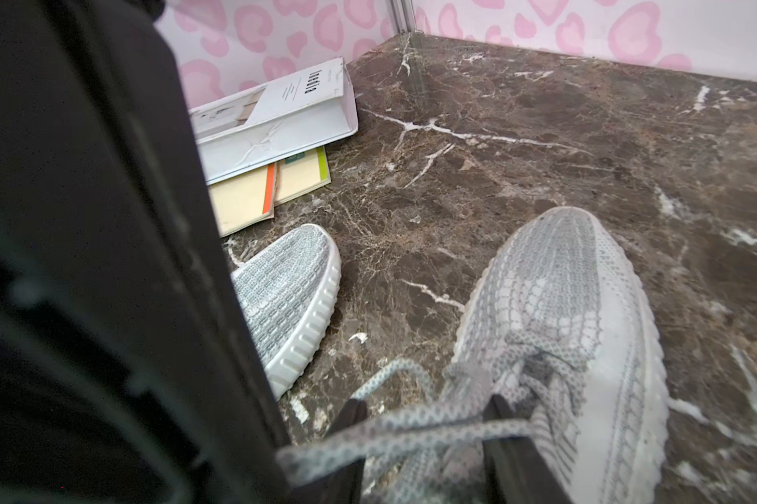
**Left/right offset of the shoe at (x=287, y=283) with respect to the end effector? [m] Positive means right.**
-0.09

**From the tips of the fingers, how far forward along the approach axis is the shoe at (x=287, y=283)? [m]**
0.12

